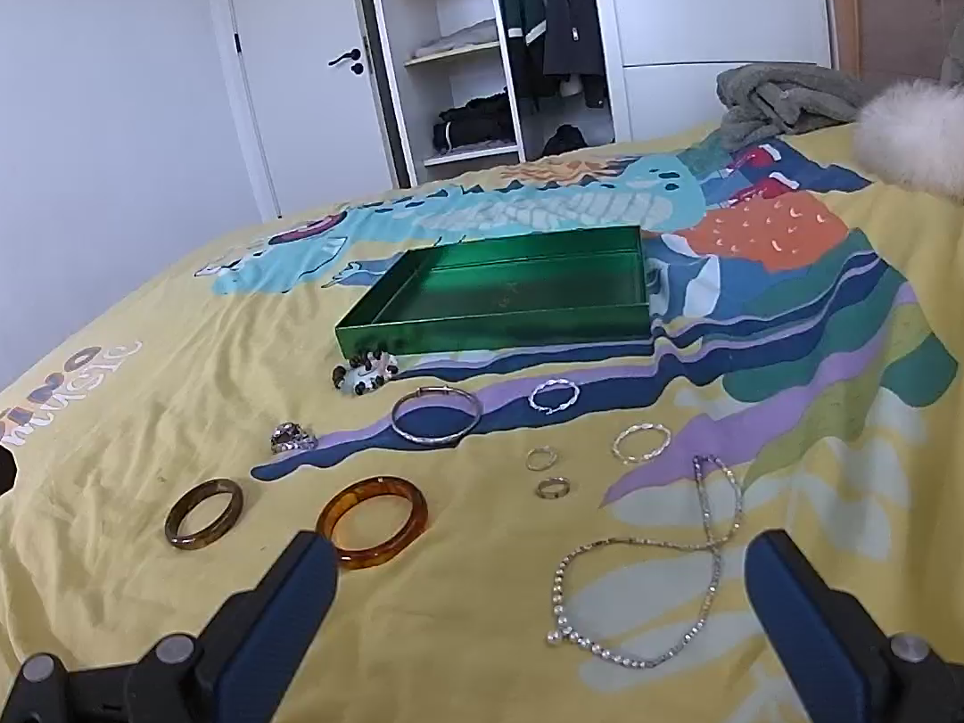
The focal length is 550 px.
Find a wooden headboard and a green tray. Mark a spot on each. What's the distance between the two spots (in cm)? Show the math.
Wooden headboard: at (898, 5), depth ≈ 79.2 cm
Green tray: at (541, 287), depth ≈ 59.6 cm
Offset in the image plane ≈ 105.7 cm
Depth offset = 79.2 - 59.6 = 19.6 cm
Distance = √(offset in the image plane² + depth offset²) = √(105.7² + 19.6²) = 107.5 cm
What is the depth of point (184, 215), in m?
2.033
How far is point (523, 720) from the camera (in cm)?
21.0
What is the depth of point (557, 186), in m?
1.008
